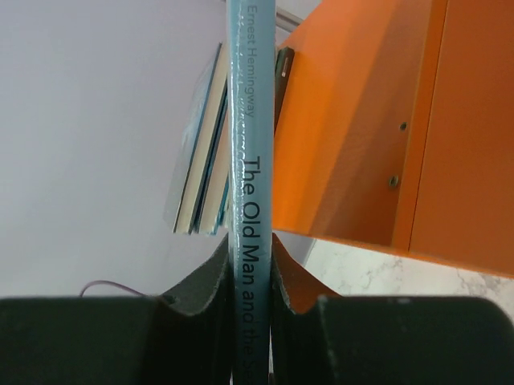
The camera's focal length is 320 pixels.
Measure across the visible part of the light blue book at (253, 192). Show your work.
Physical span: about 1.2 cm
Endpoints: (230, 192), (271, 192)
Span in pixels = 271 - 230 = 41 px
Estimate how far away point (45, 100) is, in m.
0.642
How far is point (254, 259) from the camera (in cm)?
9.5
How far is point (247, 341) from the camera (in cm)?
9.8
